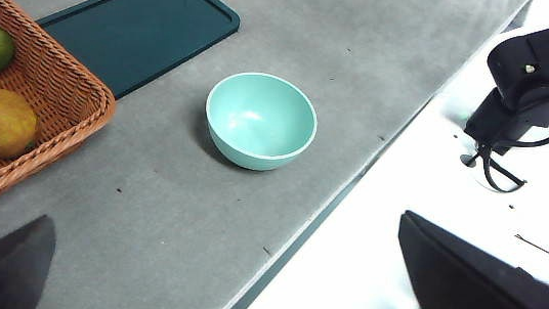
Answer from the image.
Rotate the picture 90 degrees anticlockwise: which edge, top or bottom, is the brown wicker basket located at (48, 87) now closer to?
bottom
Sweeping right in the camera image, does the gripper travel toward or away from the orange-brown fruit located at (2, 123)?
away from
